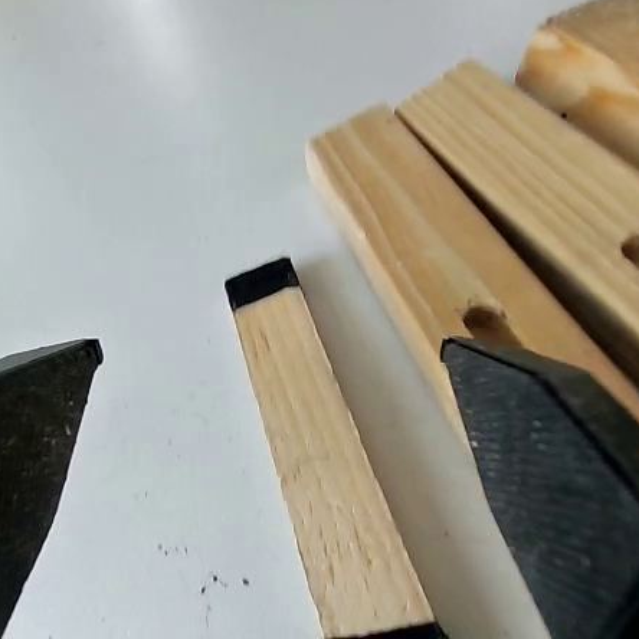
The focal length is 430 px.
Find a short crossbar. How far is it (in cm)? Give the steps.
Location: (324, 481)
Endpoints: (276, 471), (360, 437)
Span in the image = sqrt((360 - 276)**2 + (471 - 437)**2) = 91 px
Real span ~ 2.6 cm
Distance = focal length * real span / span in the image = 430 * 2.6 / 91 = 12.3 cm
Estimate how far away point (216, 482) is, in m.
0.132
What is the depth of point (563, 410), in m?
0.061
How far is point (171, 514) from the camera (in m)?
0.130
